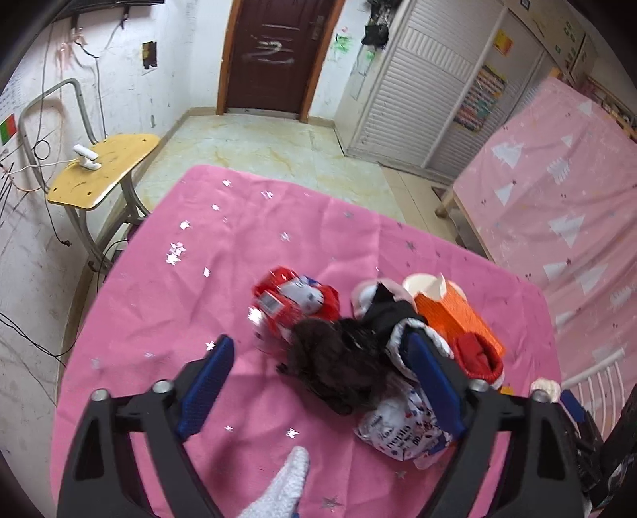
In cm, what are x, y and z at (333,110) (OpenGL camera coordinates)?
(13.7, 159.8, -204.2)

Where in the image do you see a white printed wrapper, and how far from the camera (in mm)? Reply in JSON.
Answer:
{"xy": [398, 434], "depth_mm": 113}

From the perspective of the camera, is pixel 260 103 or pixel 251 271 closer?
pixel 251 271

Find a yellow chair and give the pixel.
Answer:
[104,167]

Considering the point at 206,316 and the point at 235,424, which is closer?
the point at 235,424

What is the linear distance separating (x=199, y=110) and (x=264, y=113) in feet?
2.160

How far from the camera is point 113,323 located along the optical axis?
127 millimetres

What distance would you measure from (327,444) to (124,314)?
6.58 inches

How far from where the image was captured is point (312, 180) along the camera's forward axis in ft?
5.085

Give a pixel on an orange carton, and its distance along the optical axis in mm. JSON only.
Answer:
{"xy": [457, 314], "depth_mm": 171}

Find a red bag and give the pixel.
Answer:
(477, 358)

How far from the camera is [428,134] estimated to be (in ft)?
5.540

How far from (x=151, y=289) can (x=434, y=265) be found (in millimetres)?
272

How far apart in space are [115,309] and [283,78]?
242.5 cm

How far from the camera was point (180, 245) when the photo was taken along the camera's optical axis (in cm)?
17.9

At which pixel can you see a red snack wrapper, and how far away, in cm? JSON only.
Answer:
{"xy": [294, 302], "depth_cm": 14.2}

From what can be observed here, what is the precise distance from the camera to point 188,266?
0.171m

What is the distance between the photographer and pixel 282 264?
0.645ft

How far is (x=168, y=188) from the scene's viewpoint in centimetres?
120.5

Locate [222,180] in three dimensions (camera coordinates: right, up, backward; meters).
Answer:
(-0.104, 0.098, -0.234)

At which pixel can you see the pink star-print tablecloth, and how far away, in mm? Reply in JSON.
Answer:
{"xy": [191, 279], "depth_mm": 167}

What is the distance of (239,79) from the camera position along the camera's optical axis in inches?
64.87

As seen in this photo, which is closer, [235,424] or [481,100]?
[235,424]
